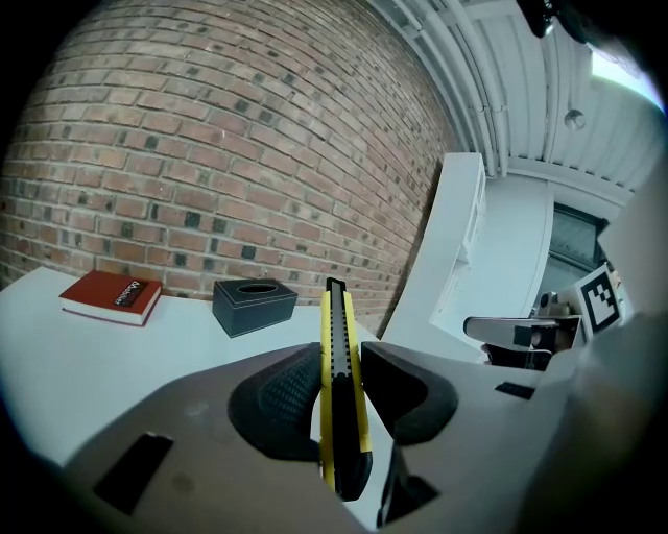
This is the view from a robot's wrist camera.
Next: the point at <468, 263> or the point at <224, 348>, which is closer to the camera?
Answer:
The point at <224, 348>.
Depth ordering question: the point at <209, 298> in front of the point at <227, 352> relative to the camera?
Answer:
No.
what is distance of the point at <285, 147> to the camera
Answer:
39.6 cm.
